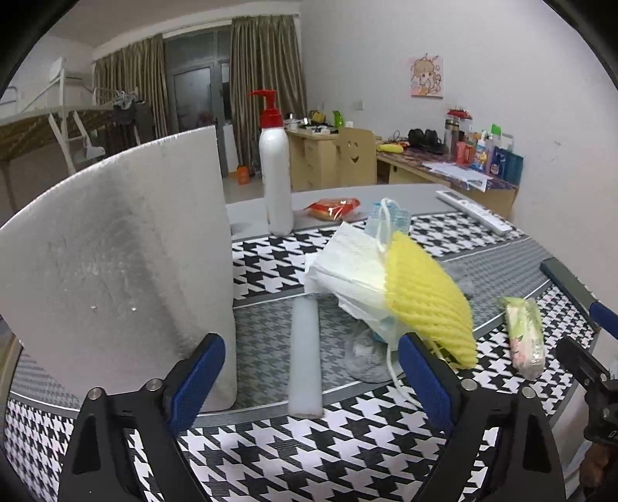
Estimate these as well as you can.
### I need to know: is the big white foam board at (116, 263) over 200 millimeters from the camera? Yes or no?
no

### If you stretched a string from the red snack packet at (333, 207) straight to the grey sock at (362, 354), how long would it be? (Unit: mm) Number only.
254

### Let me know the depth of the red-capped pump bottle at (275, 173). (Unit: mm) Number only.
274

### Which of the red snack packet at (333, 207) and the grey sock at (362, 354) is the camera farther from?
red snack packet

